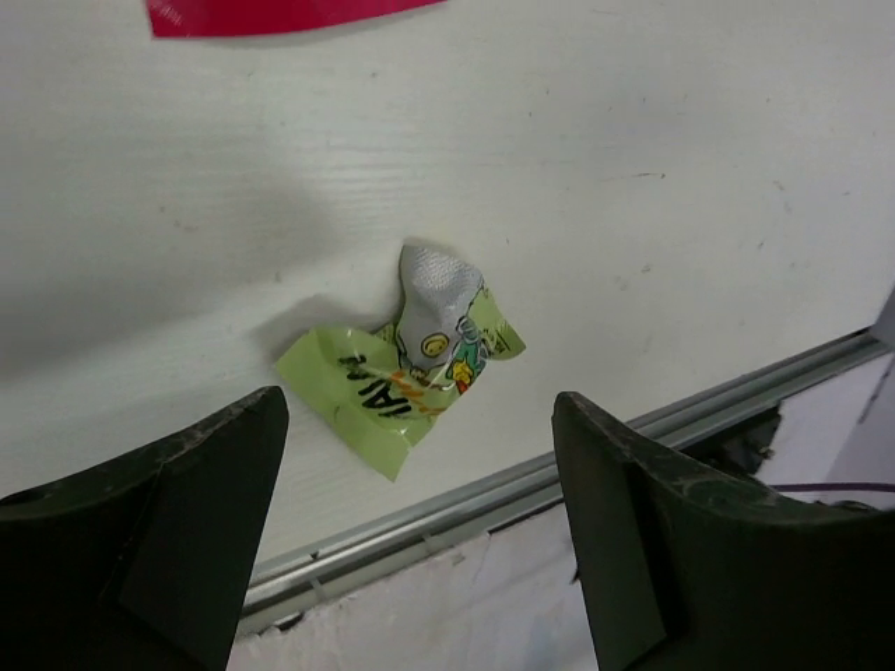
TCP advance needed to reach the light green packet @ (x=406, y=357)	1.7 in.
